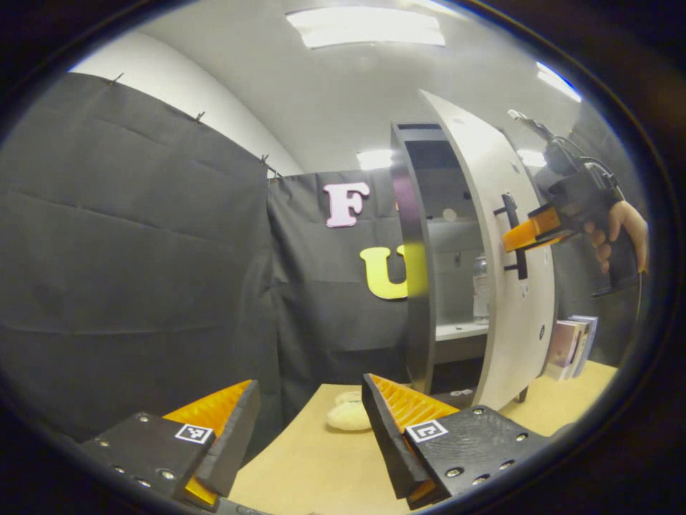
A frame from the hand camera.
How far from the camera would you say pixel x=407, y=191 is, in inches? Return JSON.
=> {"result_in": 23.6}
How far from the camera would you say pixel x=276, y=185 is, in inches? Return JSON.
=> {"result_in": 55.3}
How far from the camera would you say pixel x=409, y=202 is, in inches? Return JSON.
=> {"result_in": 23.7}
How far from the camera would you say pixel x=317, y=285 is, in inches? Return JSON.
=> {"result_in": 44.8}
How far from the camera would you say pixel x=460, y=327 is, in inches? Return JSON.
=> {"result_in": 20.6}
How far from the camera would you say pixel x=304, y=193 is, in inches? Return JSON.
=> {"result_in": 55.4}
